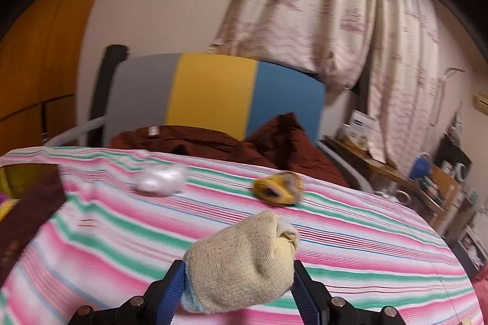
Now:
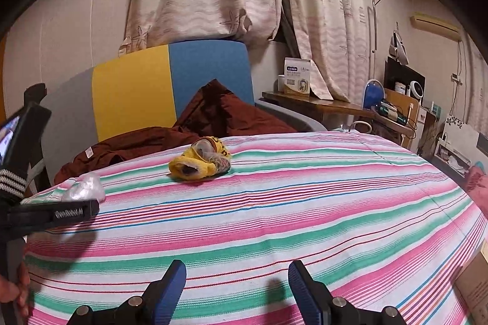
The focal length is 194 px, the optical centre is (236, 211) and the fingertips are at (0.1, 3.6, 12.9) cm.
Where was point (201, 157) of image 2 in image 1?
[285, 187]
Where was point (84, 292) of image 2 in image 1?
[160, 259]
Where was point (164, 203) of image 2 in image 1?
[244, 213]
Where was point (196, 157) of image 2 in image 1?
[280, 186]
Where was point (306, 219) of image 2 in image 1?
[347, 263]
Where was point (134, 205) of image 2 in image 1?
[216, 204]
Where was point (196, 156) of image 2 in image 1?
[281, 185]
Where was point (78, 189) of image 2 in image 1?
[168, 168]
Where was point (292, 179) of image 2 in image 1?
[342, 229]
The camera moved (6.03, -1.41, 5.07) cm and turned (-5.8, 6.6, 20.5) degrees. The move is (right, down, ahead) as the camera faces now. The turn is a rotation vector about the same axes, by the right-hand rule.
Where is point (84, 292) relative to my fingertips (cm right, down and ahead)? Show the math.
Match in image 1: (160, 259)
Lens distortion: too large to triangulate
Depth ≈ 11.7 cm
Right of the camera ≈ -13.1 cm
Down from the camera ≈ 7.0 cm
Offset = (right, down, depth) - fingertips = (-13.1, 7.0, 11.7) - (0.1, 3.6, 12.9) = (-13.2, 3.4, -1.2) cm
Would the fingertips close on that exact spot? no
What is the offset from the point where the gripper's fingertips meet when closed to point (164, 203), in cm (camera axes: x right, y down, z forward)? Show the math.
Match in image 1: (244, 213)
Lens distortion: too large to triangulate
Depth ≈ 21.4 cm
Right of the camera ≈ -8.4 cm
Down from the camera ≈ -0.8 cm
Offset = (right, down, depth) - fingertips = (-8.4, -0.8, 21.4) - (0.1, 3.6, 12.9) = (-8.5, -4.4, 8.5) cm
Would the fingertips close on that exact spot? no
